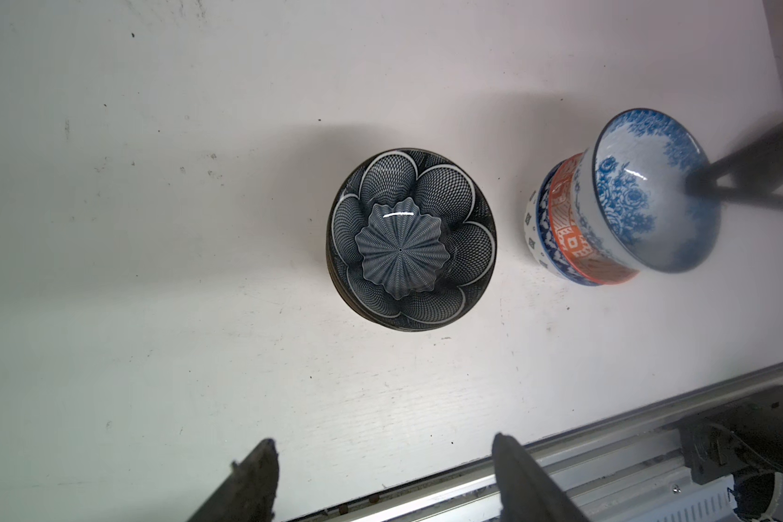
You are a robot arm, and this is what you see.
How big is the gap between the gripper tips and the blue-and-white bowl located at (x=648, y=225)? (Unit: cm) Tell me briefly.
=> Straight-line range from the fingertips to the blue-and-white bowl located at (x=648, y=225): 29.1 cm.
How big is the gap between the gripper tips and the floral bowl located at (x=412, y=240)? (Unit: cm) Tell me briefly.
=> Straight-line range from the fingertips to the floral bowl located at (x=412, y=240): 17.2 cm.
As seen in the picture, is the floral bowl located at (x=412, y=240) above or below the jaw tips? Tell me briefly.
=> The floral bowl located at (x=412, y=240) appears above the jaw tips in the picture.
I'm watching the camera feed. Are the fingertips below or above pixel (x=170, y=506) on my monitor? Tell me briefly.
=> In the frame, the fingertips are above pixel (x=170, y=506).
